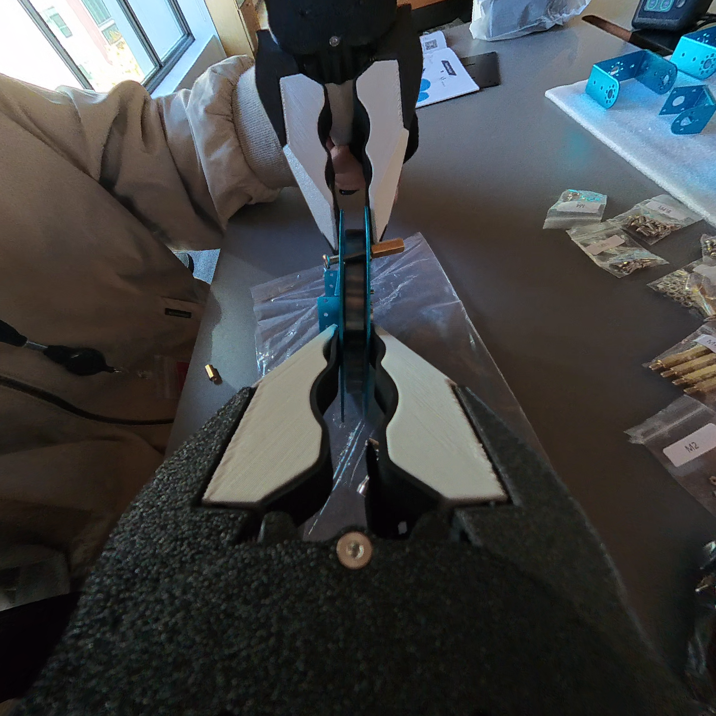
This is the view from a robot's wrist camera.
Calculate the distance from the spot at pixel (33, 601) to the spot at pixel (644, 592). (Unit: centimetres) -> 47.8 cm
Could you work out the distance between the spot at pixel (642, 315) and the spot at pixel (473, 429)? (Unit: centimetres) -> 21.6 cm
Which lies at a shorter distance from the camera: the spot at pixel (670, 15) or the spot at pixel (46, 194)? -> The spot at pixel (46, 194)
